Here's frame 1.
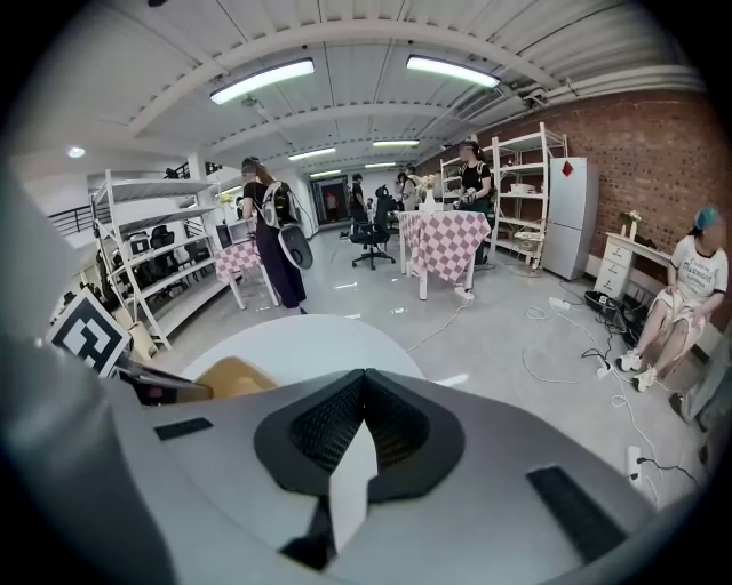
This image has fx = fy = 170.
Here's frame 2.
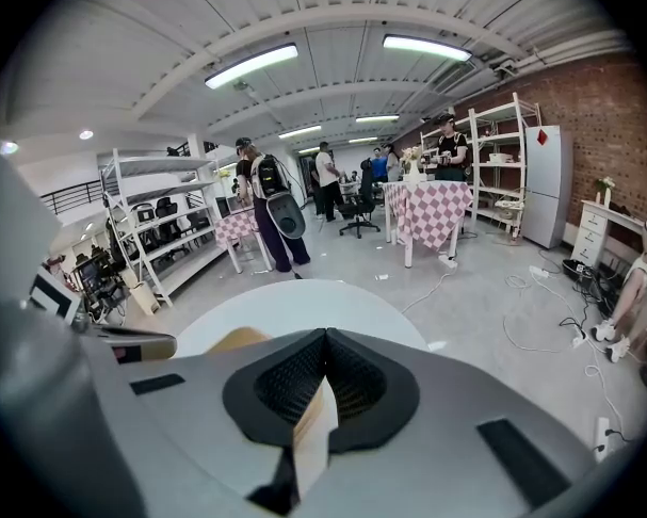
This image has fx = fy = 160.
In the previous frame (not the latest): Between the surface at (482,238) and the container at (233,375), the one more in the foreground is the container at (233,375).
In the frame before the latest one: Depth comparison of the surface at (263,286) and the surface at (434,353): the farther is the surface at (263,286).
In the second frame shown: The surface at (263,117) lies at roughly 3.00 m from the camera.
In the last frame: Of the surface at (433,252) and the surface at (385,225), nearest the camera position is the surface at (433,252).
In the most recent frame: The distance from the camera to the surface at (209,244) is 3.00 m.
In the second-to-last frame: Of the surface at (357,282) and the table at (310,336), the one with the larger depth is the surface at (357,282).
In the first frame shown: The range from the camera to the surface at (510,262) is 2.13 m.
